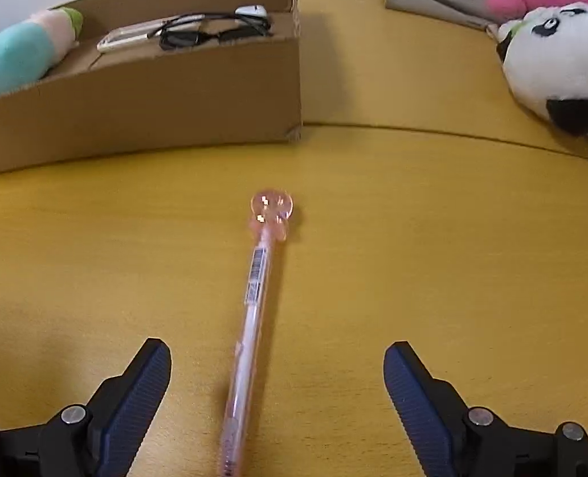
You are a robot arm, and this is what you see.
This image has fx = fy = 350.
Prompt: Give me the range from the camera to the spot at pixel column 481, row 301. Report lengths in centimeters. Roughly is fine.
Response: about 17 centimeters

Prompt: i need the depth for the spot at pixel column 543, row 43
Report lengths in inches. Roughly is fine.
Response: about 9 inches

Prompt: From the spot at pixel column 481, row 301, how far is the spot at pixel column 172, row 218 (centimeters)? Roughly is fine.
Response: about 19 centimeters

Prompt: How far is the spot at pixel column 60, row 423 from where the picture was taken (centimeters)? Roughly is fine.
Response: about 6 centimeters

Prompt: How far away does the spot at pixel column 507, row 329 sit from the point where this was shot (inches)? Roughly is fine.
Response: about 6 inches

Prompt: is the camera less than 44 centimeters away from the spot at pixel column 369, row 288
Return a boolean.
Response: true

